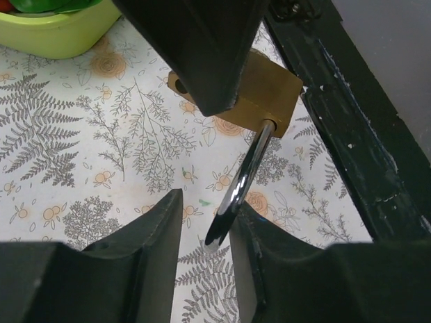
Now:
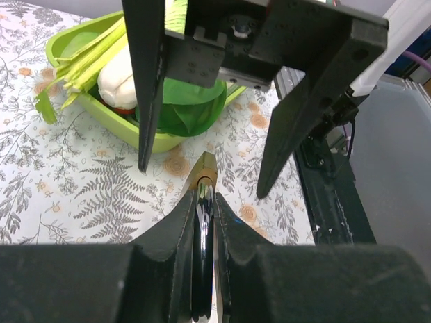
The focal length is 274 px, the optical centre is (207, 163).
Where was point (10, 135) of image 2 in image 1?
out of view
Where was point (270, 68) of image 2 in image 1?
moved
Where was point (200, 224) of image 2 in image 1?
moved
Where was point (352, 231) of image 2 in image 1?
[348, 81]
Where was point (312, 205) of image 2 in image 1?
[294, 65]
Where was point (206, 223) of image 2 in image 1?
moved
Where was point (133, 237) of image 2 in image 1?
[75, 164]
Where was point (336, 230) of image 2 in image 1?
[328, 86]
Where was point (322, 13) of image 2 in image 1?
moved
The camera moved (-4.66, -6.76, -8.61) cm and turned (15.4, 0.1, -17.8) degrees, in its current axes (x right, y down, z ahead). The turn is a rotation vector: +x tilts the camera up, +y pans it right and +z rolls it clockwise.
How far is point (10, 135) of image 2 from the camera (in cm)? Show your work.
In image 1: out of view, so can't triangulate
Depth by eye ~ 40.6 cm
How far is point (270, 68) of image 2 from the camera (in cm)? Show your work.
In image 1: it moved, so can't triangulate
Depth by eye ~ 19.8 cm
